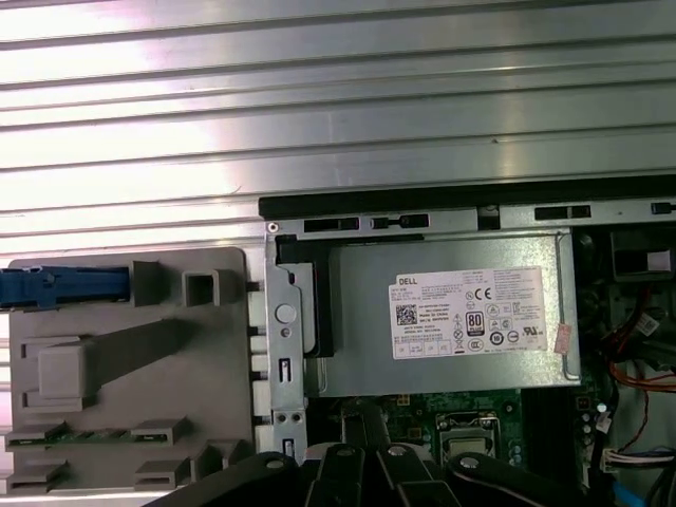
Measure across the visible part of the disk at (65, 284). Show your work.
Real size ≈ 2.4 cm
Endpoints: (65, 266), (65, 303)
Size in pixels = 303 − 266 = 37 px
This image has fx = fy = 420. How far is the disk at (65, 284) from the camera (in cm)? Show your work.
Distance = focal length × real size / size in pixels = 420 × 2.4 / 37 = 27.2 cm
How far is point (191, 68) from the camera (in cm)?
38.2
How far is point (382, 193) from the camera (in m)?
0.202
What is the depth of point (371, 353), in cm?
21.0
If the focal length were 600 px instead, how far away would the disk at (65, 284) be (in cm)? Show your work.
Distance = focal length × real size / size in pixels = 600 × 2.4 / 37 = 38.9 cm
